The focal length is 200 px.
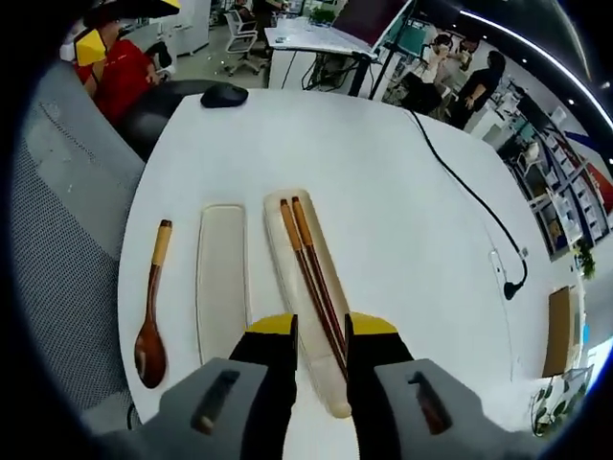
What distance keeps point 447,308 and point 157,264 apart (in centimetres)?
35.6

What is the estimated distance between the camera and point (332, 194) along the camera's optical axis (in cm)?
26.3

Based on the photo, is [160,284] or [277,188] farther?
[277,188]

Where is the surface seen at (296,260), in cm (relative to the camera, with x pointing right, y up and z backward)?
(-2.0, -3.6, -20.4)

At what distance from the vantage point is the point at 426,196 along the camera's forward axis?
12.10 inches

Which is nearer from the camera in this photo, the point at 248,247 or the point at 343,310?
the point at 343,310

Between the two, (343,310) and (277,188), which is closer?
(343,310)

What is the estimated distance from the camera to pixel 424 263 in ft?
0.79

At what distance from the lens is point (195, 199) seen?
0.22 meters

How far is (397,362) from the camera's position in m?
0.06

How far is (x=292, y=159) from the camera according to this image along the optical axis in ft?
0.92

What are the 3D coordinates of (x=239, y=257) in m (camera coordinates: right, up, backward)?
(-0.078, -0.034, -0.196)

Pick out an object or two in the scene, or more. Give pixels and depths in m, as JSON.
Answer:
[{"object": "chopsticks", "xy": [311, 273], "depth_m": 0.198}, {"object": "spoon", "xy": [151, 307], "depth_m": 0.140}, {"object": "cutlery case", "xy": [305, 307], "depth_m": 0.183}, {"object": "tabletop", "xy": [402, 211], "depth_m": 0.277}]

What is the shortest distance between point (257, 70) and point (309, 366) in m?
3.02

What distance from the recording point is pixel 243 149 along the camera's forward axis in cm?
27.2

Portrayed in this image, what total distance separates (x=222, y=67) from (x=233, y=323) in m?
3.40

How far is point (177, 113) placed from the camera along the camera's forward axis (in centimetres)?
29.5

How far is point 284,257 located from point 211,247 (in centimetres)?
8.0
